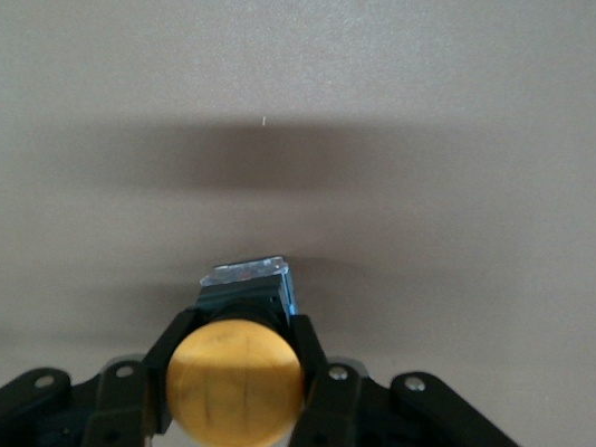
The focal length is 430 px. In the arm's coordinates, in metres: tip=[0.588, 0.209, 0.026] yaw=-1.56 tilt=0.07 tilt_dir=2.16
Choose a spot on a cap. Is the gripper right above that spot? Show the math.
Cap: at (236, 380)
Where the gripper would land: (246, 337)
Error right in the image ≈ 0.003 m
Error up in the image ≈ 0.011 m (measured parallel to the ground, though from here the point appears below the landing spot)
Image right, in the arm's axes = (cos(yaw), sin(yaw)) = (cos(-1.56), sin(-1.56)) = (0.011, -1.000)
Image up, in the arm's axes = (-sin(yaw), cos(yaw)) = (1.000, 0.011)
Move = error right × image right + error up × image up = 0.003 × (0.011, -1.000) + 0.011 × (1.000, 0.011) = (0.011, -0.003) m
Goal = tip + move = (0.588, 0.209) + (0.011, -0.003) = (0.599, 0.206) m
Distance to move = √(0.011² + (-0.003)²) = 0.011 m
Lined up (within 0.02 m)? 0.011 < 0.02, so yes
